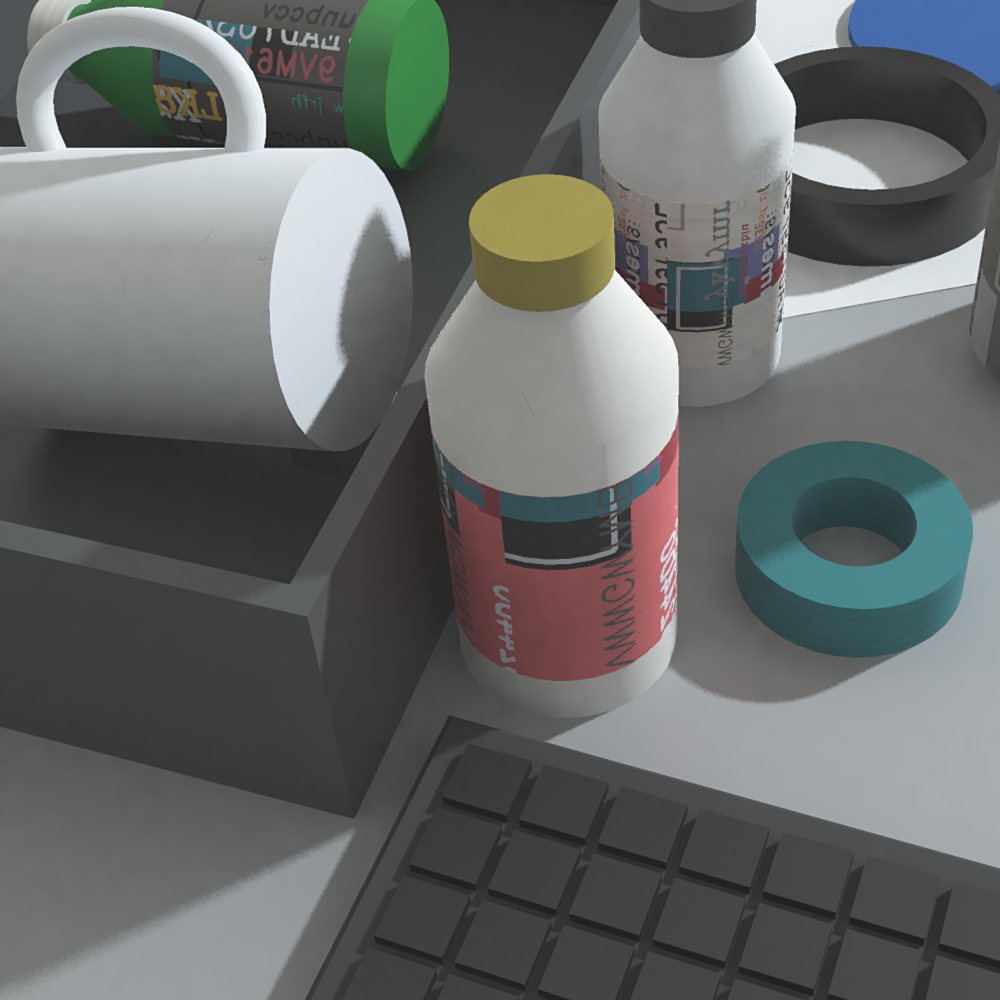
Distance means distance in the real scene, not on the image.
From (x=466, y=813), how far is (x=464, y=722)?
26 millimetres

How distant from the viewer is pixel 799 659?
43.5 centimetres

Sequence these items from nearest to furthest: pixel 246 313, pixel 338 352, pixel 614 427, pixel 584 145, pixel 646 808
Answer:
pixel 614 427 < pixel 646 808 < pixel 246 313 < pixel 338 352 < pixel 584 145

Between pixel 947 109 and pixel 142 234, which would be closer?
pixel 142 234

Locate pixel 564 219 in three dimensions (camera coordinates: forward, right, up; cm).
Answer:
(35.1, 1.3, 5.8)

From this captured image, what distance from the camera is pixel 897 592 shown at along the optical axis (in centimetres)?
42.4

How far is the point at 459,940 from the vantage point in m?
0.370

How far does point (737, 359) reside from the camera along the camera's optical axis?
493 mm

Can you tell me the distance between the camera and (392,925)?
371mm

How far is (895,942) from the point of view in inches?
14.28

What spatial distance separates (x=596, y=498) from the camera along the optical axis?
37.3cm

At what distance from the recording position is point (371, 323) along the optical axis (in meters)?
0.462

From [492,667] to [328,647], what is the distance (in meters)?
0.064

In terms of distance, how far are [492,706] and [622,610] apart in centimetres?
4.9

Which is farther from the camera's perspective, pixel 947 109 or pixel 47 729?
pixel 947 109

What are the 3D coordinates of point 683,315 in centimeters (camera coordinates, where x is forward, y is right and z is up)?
(47.9, 5.2, 5.2)

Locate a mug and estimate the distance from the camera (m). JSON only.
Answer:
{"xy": [195, 268], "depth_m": 0.420}

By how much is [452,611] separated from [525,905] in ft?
0.333
